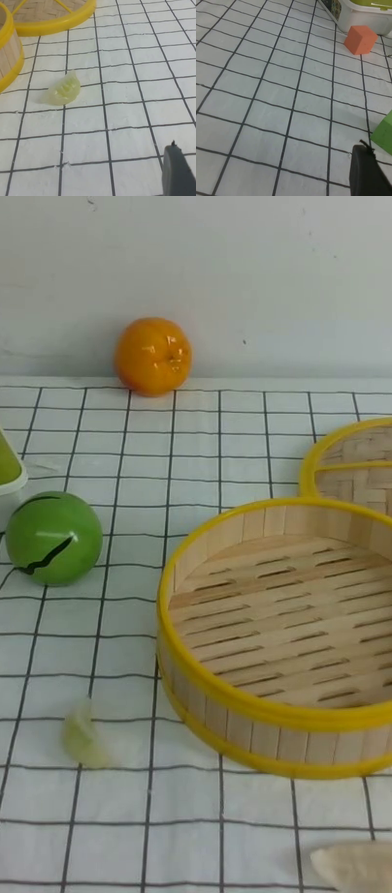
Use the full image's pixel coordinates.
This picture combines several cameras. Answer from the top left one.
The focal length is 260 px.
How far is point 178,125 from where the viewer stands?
0.282m

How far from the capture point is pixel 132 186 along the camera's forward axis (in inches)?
9.24

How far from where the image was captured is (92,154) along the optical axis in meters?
0.263

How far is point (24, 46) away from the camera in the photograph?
0.426 m

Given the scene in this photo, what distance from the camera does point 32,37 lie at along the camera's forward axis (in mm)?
447

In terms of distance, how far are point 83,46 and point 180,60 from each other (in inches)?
5.91

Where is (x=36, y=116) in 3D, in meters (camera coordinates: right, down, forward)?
(-0.073, 0.022, 0.308)

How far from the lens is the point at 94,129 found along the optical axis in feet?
0.943

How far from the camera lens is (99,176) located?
0.801ft

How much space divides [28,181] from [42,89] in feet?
0.440

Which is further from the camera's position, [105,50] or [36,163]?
[105,50]

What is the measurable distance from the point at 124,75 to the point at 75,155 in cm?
14.0

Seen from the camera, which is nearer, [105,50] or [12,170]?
[12,170]

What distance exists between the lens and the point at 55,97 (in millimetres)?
318

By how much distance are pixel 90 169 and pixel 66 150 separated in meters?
0.036

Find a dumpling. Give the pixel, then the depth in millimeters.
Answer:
(62, 90), 318 millimeters

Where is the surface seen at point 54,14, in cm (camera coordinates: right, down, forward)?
(-7.7, -14.6, 45.9)
